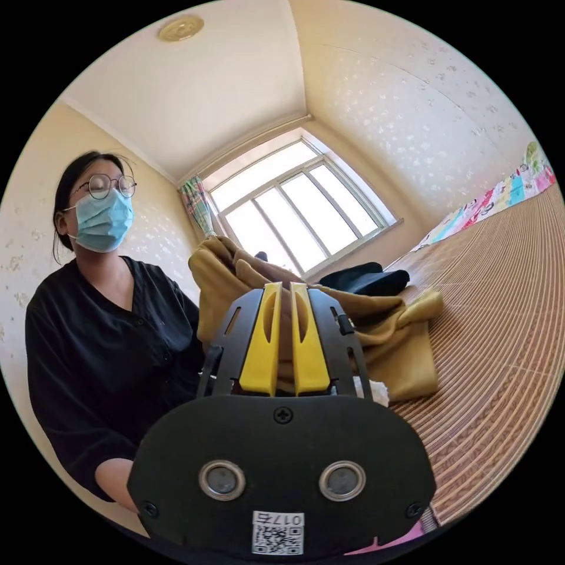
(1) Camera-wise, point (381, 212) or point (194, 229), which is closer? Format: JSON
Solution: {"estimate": "point (381, 212)"}
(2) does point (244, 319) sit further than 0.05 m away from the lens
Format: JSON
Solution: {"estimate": true}
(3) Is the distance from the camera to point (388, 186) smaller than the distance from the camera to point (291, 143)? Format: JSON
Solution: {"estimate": true}
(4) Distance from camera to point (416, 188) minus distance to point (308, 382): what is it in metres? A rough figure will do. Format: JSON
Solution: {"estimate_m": 1.2}
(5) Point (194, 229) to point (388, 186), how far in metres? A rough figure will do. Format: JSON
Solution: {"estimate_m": 2.7}
